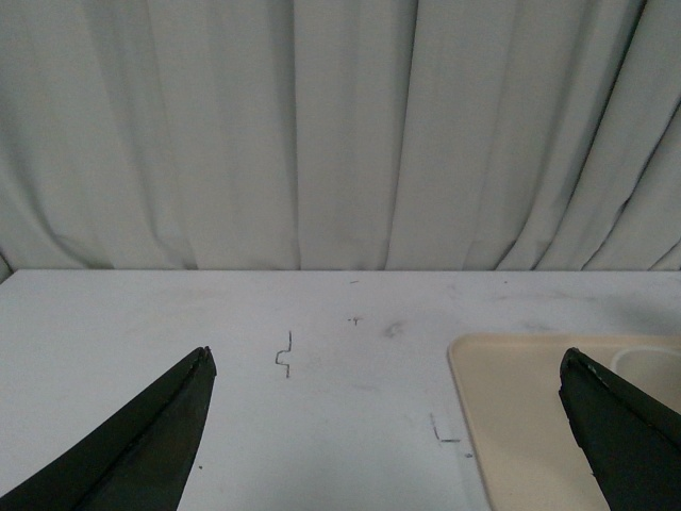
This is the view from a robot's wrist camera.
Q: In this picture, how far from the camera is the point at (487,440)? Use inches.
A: 14.5in.
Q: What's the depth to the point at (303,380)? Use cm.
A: 42.8cm.
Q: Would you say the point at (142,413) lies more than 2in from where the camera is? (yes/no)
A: Yes.
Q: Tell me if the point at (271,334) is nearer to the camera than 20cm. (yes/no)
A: No.
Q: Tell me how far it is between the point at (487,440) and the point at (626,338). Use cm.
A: 23.9cm.
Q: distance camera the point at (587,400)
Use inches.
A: 3.5in.
